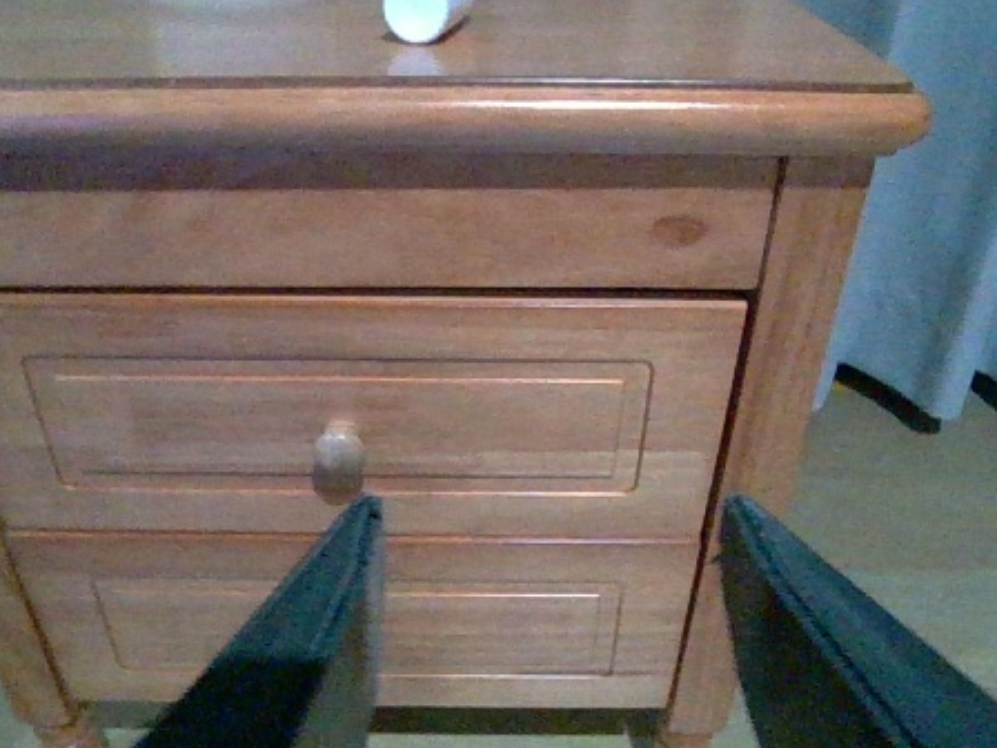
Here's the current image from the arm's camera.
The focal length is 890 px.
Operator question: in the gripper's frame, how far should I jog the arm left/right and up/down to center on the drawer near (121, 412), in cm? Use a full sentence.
Aligning the claw with the drawer near (121, 412) in the end effector's frame takes 18.2 centimeters to the left and 18.2 centimeters down.
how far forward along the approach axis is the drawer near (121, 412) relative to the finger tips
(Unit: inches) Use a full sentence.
Depth-wise, along the approach, the drawer near (121, 412) lies in front of the fingers by 10.9 inches.
